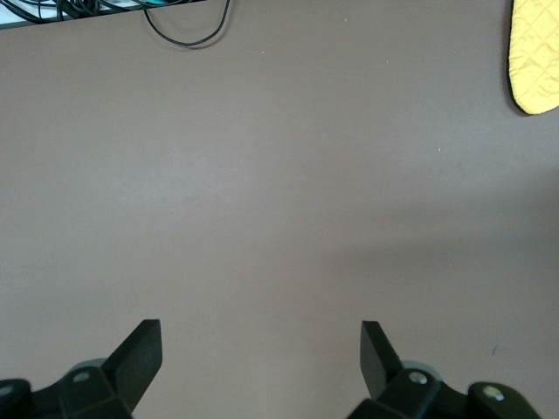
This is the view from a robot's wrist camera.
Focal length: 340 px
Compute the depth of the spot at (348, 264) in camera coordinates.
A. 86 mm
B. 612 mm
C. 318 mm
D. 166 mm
B. 612 mm
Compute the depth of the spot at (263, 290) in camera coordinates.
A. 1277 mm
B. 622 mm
B. 622 mm
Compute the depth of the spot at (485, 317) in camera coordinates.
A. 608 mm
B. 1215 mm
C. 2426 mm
A. 608 mm
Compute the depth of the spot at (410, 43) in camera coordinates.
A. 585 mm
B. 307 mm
A. 585 mm
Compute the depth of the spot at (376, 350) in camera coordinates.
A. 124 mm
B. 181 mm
A. 124 mm
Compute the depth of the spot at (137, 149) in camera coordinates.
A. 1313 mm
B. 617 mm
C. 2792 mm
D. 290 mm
B. 617 mm
